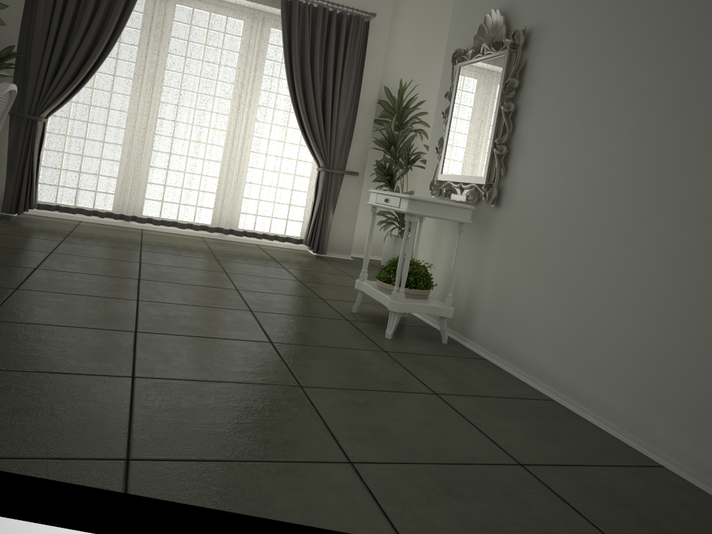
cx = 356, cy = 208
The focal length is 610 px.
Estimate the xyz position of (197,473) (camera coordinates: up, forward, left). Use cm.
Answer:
(-68, 157, 41)

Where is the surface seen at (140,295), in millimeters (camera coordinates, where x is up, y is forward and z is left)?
(-483, 3410, 1196)

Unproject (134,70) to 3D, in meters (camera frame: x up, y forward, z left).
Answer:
(1.35, 5.97, 2.15)

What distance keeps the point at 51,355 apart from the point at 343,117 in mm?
4587

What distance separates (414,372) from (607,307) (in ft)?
2.92

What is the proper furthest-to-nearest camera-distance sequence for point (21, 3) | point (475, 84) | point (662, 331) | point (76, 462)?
point (21, 3)
point (475, 84)
point (662, 331)
point (76, 462)

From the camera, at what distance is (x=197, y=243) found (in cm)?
606

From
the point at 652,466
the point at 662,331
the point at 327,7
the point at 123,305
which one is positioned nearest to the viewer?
the point at 652,466

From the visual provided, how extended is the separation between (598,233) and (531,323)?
605 mm

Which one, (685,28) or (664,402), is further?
(685,28)

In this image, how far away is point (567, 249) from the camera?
2.88m

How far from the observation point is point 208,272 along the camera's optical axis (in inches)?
178

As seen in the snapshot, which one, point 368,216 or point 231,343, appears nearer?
point 231,343

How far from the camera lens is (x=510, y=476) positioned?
6.14 feet

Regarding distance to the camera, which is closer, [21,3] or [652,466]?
[652,466]

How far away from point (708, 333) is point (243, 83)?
5119mm

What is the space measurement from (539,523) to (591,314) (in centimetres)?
124

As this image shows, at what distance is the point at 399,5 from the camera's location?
7139 millimetres

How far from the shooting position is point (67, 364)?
2.18 meters

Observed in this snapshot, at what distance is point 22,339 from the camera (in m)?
2.36

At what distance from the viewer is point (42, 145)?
5.59 metres

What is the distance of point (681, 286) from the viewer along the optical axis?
2.25 meters

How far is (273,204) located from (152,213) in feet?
4.02
